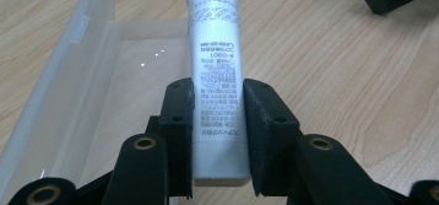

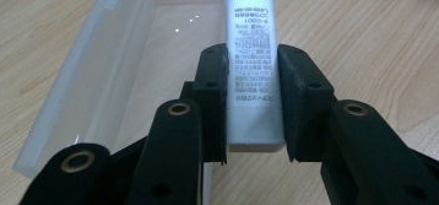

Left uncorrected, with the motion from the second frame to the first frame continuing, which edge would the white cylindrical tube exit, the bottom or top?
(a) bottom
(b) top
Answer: (a) bottom
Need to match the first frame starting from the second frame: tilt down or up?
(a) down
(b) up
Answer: (b) up
